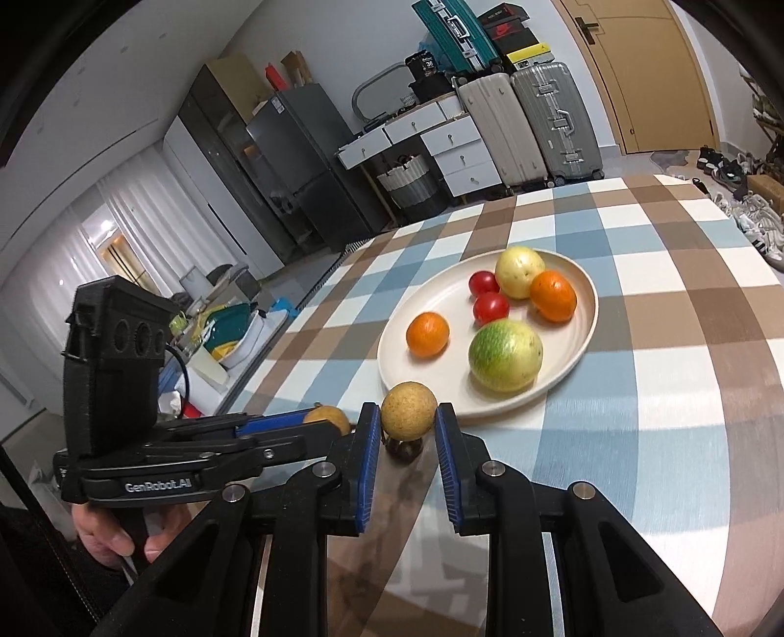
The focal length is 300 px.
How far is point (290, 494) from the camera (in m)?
0.07
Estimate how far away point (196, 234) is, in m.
2.67
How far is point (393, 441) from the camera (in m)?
0.20
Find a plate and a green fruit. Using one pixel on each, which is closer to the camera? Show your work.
Plate: at (445, 295), depth ≈ 32.2 cm
Green fruit: at (504, 352), depth ≈ 17.7 cm
Comparison: 17.7 < 32.2
Closer to the camera: green fruit
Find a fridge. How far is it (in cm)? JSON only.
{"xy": [298, 131], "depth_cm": 166.8}
